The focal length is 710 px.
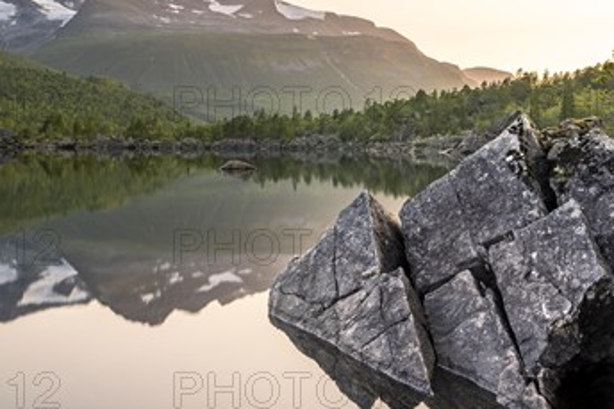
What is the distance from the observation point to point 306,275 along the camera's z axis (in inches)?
1095

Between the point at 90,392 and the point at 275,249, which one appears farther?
the point at 275,249

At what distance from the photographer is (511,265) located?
22.3 m

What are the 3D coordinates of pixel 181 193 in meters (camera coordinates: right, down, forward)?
(-13.99, -1.26, 80.14)

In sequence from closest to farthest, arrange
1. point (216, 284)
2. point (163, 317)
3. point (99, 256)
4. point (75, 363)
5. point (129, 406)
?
point (129, 406), point (75, 363), point (163, 317), point (216, 284), point (99, 256)

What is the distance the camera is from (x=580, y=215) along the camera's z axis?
21.9 m

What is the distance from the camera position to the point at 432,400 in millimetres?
19961

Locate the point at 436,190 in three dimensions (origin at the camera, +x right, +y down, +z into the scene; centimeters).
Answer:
(489, -54, 2643)

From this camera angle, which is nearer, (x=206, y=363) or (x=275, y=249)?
(x=206, y=363)

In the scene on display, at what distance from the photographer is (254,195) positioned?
78.7 metres

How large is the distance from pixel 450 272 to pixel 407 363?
4.08 m

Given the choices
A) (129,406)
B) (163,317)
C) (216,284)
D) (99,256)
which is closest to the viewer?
(129,406)

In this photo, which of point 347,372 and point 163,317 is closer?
point 347,372

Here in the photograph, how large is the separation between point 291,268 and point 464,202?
7874 millimetres

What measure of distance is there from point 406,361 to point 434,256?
4750mm

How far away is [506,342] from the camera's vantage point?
2082 centimetres

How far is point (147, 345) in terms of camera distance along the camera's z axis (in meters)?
25.9

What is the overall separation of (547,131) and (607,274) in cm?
884

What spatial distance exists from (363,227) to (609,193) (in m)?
8.65

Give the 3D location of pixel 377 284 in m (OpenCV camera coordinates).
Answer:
(2.38, 2.67, 23.80)

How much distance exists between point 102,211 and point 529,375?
4941 centimetres

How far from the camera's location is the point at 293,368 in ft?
76.5

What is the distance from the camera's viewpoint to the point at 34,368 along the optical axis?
23.3 meters
